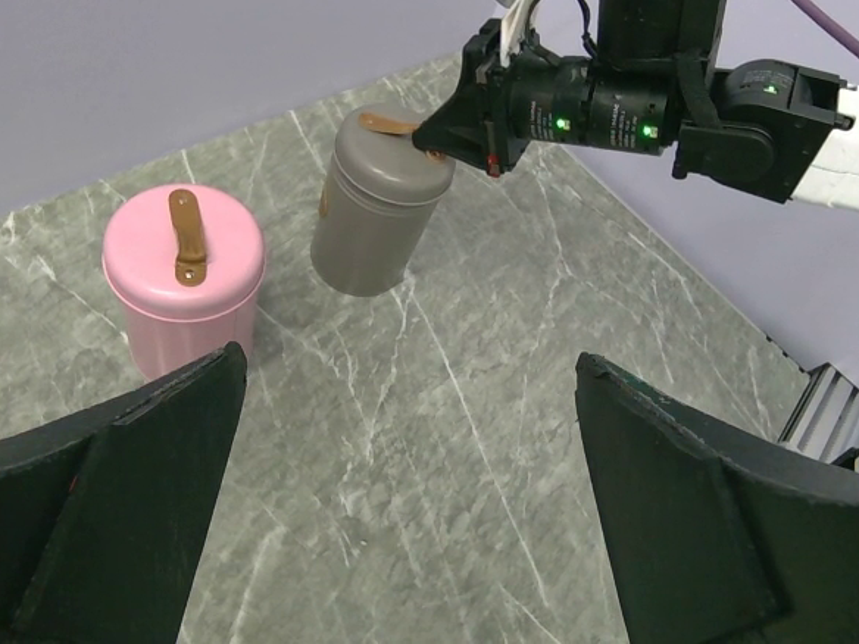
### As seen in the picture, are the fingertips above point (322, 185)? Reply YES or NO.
NO.

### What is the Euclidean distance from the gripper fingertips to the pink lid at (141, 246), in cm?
31.1 cm away.

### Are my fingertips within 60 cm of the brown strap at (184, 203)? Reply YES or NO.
YES

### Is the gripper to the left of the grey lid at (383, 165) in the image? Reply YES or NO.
NO

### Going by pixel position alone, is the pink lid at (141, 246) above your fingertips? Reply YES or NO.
YES.

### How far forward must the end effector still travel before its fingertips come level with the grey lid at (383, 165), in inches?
Roughly 11.8 in.

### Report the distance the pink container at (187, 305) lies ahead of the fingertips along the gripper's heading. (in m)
About 0.156 m along the axis.

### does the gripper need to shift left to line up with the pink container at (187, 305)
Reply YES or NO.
YES

